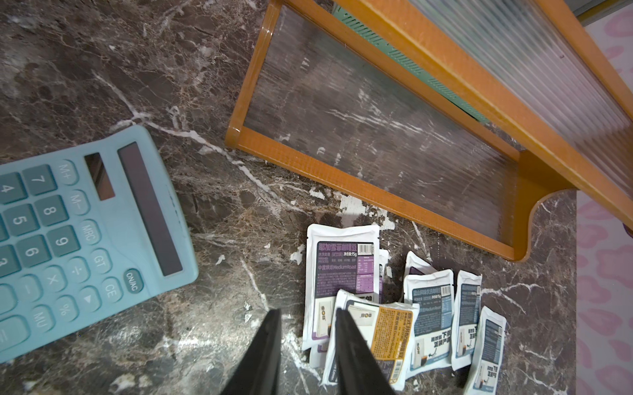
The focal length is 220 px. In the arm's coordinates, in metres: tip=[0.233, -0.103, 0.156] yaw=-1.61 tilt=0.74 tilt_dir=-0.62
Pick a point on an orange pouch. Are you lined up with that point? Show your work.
Orange pouch: pixel (387, 337)
Going straight down, the gripper lands at: (245, 267)
Gap right in the picture ≈ 0.152 m
Gap up in the picture ≈ -0.077 m
Picture right, in the arm's axes = (cos(yaw), sin(yaw)) = (cos(-1.61), sin(-1.61)) = (-0.039, -0.999)
Picture up, in the arm's axes = (-sin(yaw), cos(yaw)) = (0.999, -0.039)
Move = gap right · picture right + gap up · picture up = 0.152 · (-0.039, -0.999) + (-0.077) · (0.999, -0.039) = (-0.083, -0.149) m
New position = tip + move = (0.233, -0.103) + (-0.083, -0.149) = (0.150, -0.252) m
Length of the move = √((-0.083)² + (-0.149)²) = 0.171 m
Lined up (within 0.02 m)? 0.171 ≥ 0.02, so no
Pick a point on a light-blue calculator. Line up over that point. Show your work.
Light-blue calculator: pixel (85, 231)
Going straight down, the gripper lands at: (245, 267)
Gap right in the picture ≈ -0.116 m
Gap up in the picture ≈ 0.035 m
Picture right, in the arm's axes = (cos(yaw), sin(yaw)) = (cos(-1.61), sin(-1.61)) = (-0.039, -0.999)
Picture up, in the arm's axes = (-sin(yaw), cos(yaw)) = (0.999, -0.039)
Move = gap right · picture right + gap up · picture up = -0.116 · (-0.039, -0.999) + 0.035 · (0.999, -0.039) = (0.039, 0.115) m
New position = tip + move = (0.233, -0.103) + (0.039, 0.115) = (0.272, 0.012) m
Length of the move = √(0.039² + 0.115²) = 0.121 m
Already lined up (within 0.02 m)? 0.121 ≥ 0.02, so no
